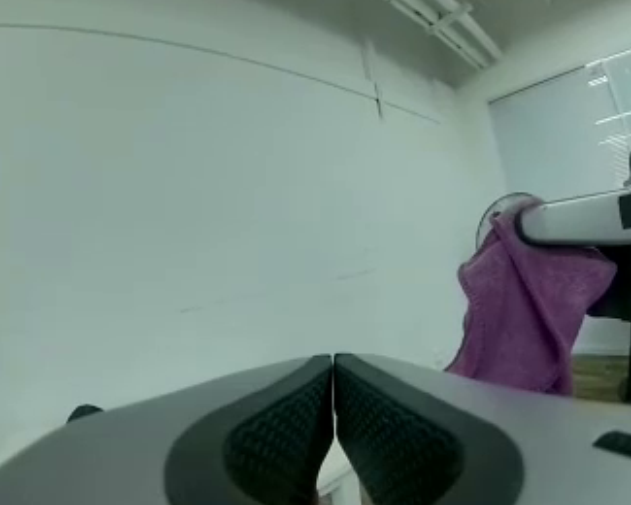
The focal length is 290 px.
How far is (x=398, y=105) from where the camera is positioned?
1.79 meters

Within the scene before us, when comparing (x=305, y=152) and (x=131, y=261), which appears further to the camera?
(x=305, y=152)

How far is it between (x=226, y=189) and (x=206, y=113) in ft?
1.07

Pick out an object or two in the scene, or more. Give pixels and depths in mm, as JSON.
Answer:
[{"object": "cloth", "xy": [531, 307], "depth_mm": 143}]

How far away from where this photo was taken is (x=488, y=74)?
205.5cm

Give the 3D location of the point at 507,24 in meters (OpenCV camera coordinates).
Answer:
(1.672, -1.935, 1.792)

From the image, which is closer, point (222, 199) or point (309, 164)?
point (222, 199)

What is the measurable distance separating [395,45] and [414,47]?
0.32 m

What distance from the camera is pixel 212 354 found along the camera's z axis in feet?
3.37

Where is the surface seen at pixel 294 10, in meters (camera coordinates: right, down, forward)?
(-0.135, -1.384, 1.356)

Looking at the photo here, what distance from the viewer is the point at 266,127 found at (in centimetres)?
121.8

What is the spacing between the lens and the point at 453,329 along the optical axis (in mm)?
1887

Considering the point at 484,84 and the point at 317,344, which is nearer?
the point at 317,344

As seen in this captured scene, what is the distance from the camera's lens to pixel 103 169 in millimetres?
850

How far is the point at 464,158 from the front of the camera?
2.27 meters

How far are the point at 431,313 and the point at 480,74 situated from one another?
2127mm

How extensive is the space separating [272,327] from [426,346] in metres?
1.03

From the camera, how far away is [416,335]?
1657 mm
